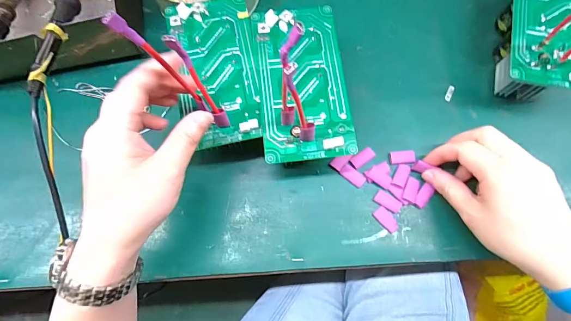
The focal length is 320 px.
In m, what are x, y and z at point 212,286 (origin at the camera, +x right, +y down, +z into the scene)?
(-0.238, 0.414, 1.041)

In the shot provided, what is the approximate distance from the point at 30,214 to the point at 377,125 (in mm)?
369

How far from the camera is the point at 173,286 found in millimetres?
970

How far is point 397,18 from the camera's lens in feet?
1.193

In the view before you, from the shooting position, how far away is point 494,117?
0.329 meters

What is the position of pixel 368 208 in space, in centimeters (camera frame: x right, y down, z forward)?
(8.0, 4.6, 30.8)

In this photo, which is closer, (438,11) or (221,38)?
(221,38)

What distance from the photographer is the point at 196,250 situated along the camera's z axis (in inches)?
11.91

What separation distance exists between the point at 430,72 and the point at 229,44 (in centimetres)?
21.9

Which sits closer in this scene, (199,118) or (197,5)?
(199,118)

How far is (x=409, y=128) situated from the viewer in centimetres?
33.4

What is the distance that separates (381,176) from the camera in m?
0.314

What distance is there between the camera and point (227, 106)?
0.941ft

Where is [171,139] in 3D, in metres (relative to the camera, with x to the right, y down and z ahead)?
(-0.081, -0.015, 0.226)

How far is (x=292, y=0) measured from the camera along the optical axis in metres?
0.384

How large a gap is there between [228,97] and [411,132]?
190 mm

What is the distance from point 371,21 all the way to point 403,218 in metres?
0.226

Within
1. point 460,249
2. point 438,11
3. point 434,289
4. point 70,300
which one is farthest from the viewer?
point 434,289

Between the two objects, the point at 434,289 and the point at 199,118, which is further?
the point at 434,289

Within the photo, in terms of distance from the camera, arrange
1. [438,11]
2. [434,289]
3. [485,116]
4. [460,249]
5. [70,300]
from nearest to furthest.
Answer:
[70,300], [460,249], [485,116], [438,11], [434,289]

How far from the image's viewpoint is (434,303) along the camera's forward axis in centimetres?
41.4

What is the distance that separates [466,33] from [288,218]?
0.289 metres

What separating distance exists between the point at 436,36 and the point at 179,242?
1.160 ft
